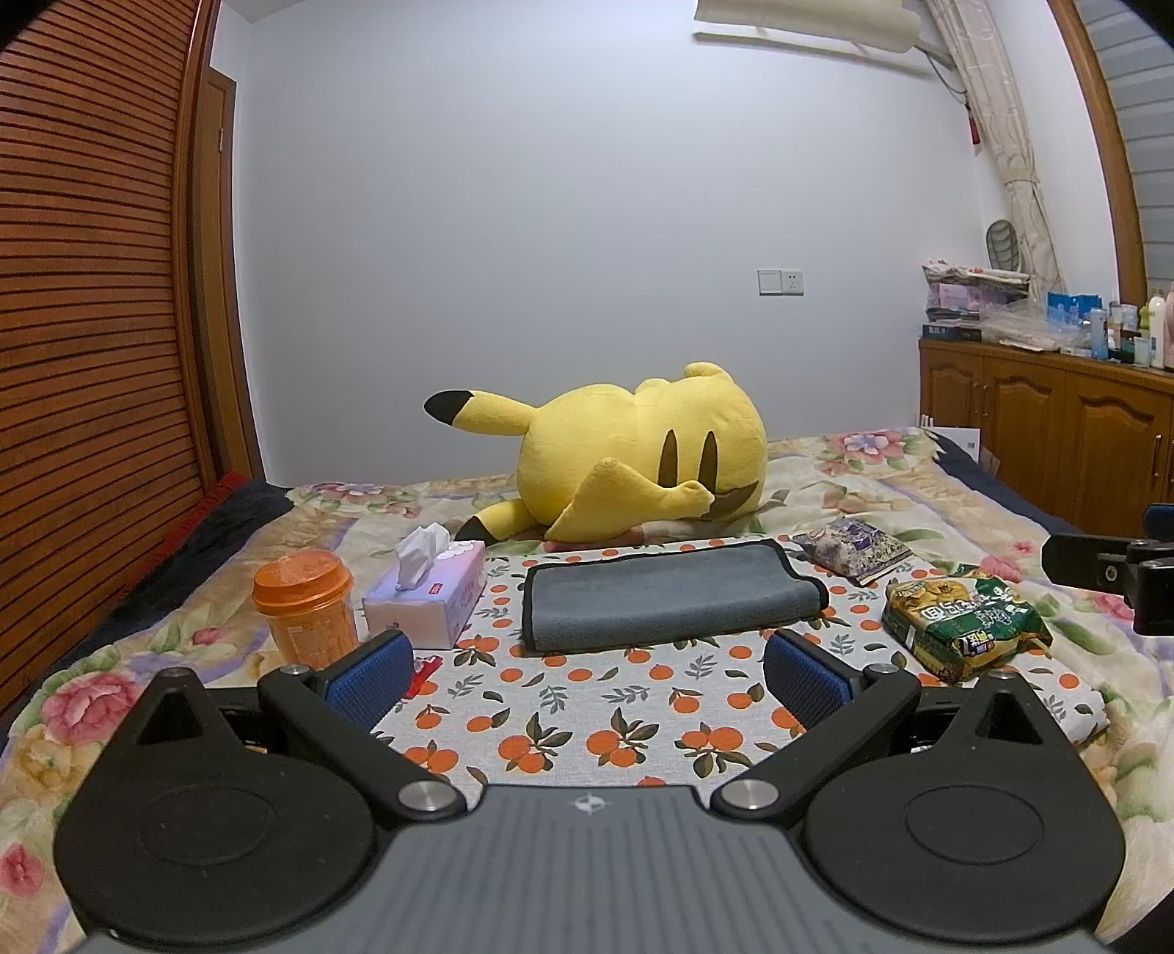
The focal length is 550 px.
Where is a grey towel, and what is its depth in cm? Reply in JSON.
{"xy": [642, 597], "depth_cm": 56.7}
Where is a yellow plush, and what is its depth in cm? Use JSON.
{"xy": [609, 459], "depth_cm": 70.9}
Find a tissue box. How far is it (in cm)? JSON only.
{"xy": [430, 614], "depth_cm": 50.2}
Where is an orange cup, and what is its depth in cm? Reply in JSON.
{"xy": [299, 591], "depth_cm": 35.2}
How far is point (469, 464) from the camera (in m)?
1.908
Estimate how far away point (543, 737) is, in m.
0.385
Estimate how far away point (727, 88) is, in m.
1.508
